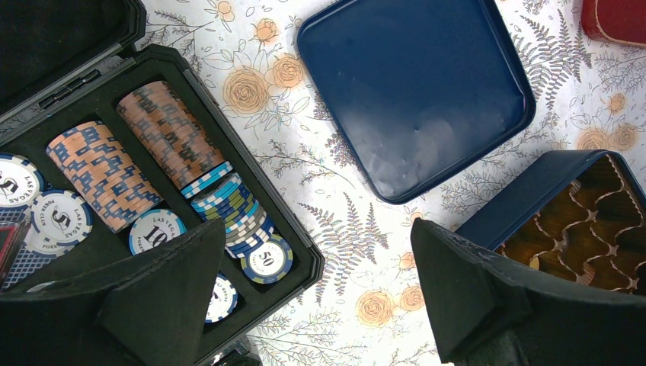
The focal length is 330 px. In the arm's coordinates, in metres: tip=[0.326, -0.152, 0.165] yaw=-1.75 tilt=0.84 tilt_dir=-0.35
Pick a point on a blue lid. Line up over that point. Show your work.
Blue lid: pixel (414, 64)
Spot straight below the gripper: (291, 198)
Gap right in the image: about 0.115 m
Gap up in the image: about 0.127 m
Image right, in the arm's axes = (cos(yaw), sin(yaw)) = (cos(-1.75), sin(-1.75)) = (-0.178, -0.984)
Image up, in the arm's axes = (-sin(yaw), cos(yaw)) = (0.984, -0.178)
Move = gap right * image right + gap up * image up = 0.115 * (-0.178, -0.984) + 0.127 * (0.984, -0.178) = (0.104, -0.136) m
Target = tip + move = (0.326, -0.152) + (0.104, -0.136) = (0.430, -0.288) m
Distance to move = sqrt(0.104^2 + (-0.136)^2) = 0.171 m
Lined up to begin with (within 0.02 m)? 0.171 >= 0.02, so no
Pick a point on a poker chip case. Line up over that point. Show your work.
Poker chip case: pixel (52, 79)
Spot straight below the gripper: (291, 198)
Gap right in the image: about -0.161 m
Gap up in the image: about 0.086 m
Image right, in the arm's axes = (cos(yaw), sin(yaw)) = (cos(-1.75), sin(-1.75)) = (-0.178, -0.984)
Image up, in the arm's axes = (-sin(yaw), cos(yaw)) = (0.984, -0.178)
Move = gap right * image right + gap up * image up = -0.161 * (-0.178, -0.984) + 0.086 * (0.984, -0.178) = (0.113, 0.143) m
Target = tip + move = (0.326, -0.152) + (0.113, 0.143) = (0.439, -0.009) m
Distance to move = sqrt(0.113^2 + 0.143^2) = 0.182 m
Lined up to begin with (within 0.02 m)? 0.182 >= 0.02, so no
